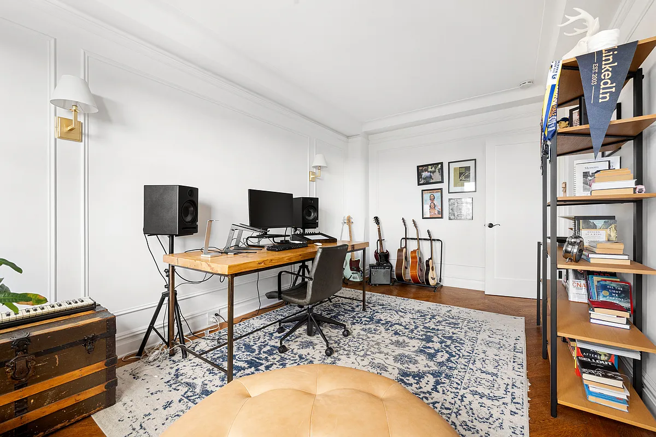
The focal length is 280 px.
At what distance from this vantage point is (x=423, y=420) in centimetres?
99

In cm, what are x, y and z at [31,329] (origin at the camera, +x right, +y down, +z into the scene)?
(-153, 57, 146)

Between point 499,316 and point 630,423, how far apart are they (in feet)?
5.91

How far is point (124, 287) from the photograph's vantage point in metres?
2.30

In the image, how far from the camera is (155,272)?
8.17ft

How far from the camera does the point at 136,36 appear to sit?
2320 mm

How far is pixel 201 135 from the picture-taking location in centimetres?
285

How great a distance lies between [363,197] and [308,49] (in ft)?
9.02

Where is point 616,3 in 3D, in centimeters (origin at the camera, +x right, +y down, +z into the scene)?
(199, -148, 195)

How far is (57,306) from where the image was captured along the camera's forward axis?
5.39 ft

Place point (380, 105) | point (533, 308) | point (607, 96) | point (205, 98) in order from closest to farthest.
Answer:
point (607, 96)
point (205, 98)
point (533, 308)
point (380, 105)

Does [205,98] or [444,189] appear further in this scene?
[444,189]

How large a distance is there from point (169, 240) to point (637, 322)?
3.37 metres

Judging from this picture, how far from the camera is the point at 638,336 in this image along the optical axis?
1.51 meters

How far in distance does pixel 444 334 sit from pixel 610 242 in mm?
1498

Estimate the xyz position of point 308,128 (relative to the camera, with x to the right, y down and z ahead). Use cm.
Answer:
(-30, -138, 431)

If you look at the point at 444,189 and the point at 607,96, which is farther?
the point at 444,189

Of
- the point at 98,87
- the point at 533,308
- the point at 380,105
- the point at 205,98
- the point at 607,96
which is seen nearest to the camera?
the point at 607,96

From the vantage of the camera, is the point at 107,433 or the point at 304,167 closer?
the point at 107,433

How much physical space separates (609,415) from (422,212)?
139 inches

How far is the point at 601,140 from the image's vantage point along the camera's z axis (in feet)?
4.48

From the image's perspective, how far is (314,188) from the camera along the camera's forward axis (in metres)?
4.43

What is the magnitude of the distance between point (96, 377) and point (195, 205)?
4.19ft
